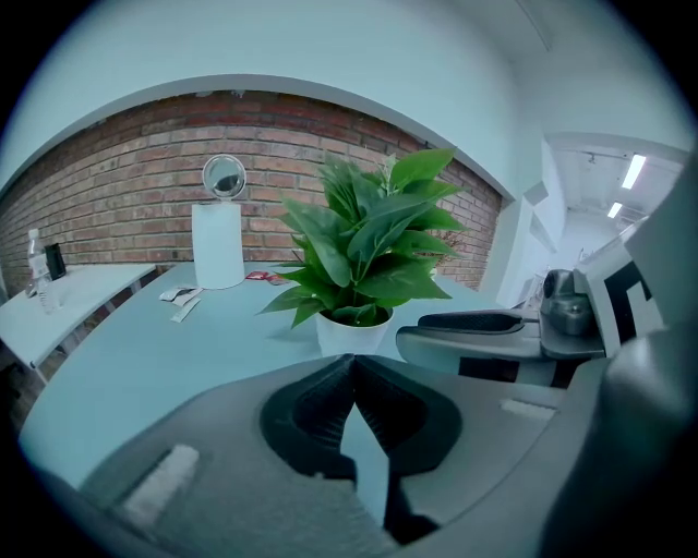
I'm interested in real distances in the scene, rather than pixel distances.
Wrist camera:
| point-to-point distance the point at (348, 315)–the point at (484, 213) | 143.5 centimetres. |
| point-to-point distance the point at (422, 131)–the point at (372, 349) | 84.9 centimetres. |
| point-to-point distance the point at (286, 246)–the point at (242, 207) | 21.9 centimetres. |
| sensor-to-point at (422, 131) distance | 54.1 centimetres. |
| depth margin the point at (372, 349) over the point at (346, 180) | 4.7 centimetres. |
